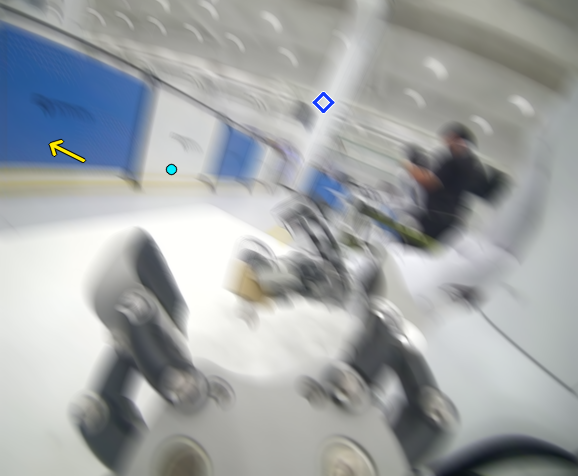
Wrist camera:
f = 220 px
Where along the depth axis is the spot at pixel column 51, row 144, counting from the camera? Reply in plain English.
It's about 5 feet away.

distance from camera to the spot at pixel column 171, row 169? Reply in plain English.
I'd say 10 feet.

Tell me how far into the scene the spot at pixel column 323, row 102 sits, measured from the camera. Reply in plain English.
I'd estimate 13 feet.

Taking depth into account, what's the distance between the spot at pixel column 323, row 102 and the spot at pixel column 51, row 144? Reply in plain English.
That's roughly 14 feet.

